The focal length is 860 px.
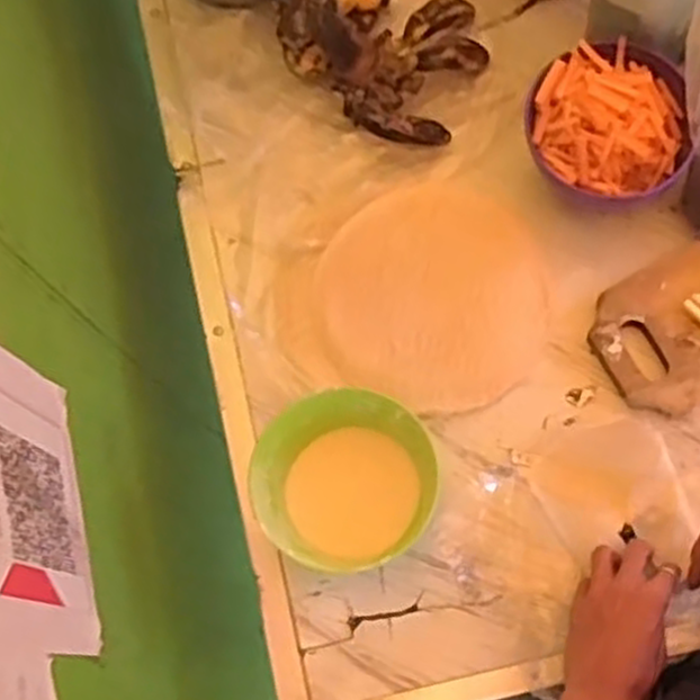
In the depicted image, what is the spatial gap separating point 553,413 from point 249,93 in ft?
1.340

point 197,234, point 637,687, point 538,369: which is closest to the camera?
point 637,687

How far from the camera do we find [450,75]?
2.872ft

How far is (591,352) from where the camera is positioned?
776mm

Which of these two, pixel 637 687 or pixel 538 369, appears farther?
pixel 538 369

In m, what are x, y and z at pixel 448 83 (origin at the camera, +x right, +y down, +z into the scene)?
(0.100, -0.241, 0.877)

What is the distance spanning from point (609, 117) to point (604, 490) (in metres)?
0.322

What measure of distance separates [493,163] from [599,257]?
133mm

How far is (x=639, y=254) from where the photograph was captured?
2.648 feet

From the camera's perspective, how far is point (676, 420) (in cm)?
72.9

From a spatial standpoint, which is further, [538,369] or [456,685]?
[538,369]

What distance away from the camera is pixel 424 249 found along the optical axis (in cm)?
82.4

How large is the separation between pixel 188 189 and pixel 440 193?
0.774 ft

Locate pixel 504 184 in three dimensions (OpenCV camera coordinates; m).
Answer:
(0.151, -0.150, 0.849)

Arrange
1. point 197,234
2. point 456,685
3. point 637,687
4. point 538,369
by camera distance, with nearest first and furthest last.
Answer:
point 637,687 → point 456,685 → point 538,369 → point 197,234

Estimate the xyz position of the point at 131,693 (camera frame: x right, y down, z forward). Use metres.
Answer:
(-0.170, 0.271, 0.673)

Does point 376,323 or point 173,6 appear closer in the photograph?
point 376,323

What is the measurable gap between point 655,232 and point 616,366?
0.145 metres

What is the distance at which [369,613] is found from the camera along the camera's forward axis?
726 millimetres

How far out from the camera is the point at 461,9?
34.53 inches

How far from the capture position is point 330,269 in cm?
83.3

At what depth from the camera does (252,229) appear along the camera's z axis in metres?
0.864

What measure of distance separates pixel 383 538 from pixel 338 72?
430 mm
